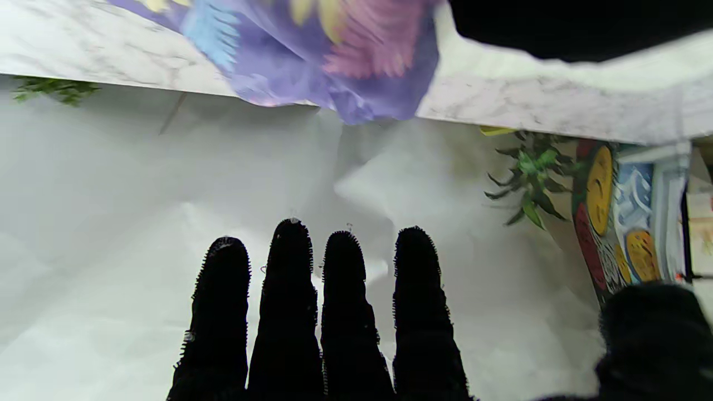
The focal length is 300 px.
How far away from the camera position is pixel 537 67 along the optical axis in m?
0.413

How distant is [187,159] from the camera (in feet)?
1.878

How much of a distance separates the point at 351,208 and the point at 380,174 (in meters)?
0.122

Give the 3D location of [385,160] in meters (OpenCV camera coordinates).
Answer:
(0.096, -0.116, 0.816)

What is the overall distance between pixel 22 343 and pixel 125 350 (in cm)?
13.8

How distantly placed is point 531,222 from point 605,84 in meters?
0.537

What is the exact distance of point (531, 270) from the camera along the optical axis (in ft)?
2.870

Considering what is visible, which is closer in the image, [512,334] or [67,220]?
[67,220]

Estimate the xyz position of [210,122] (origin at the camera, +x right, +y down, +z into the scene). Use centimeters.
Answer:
(-27.6, -16.0, 60.3)

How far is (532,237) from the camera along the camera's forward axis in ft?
2.968

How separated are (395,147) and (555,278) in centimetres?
60.1

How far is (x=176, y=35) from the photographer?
0.357 meters

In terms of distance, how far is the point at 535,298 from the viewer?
2.798ft

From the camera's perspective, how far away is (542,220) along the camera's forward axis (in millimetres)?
923

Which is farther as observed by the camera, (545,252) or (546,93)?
(545,252)

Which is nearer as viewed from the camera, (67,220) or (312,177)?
(67,220)

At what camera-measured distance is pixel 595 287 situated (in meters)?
0.895
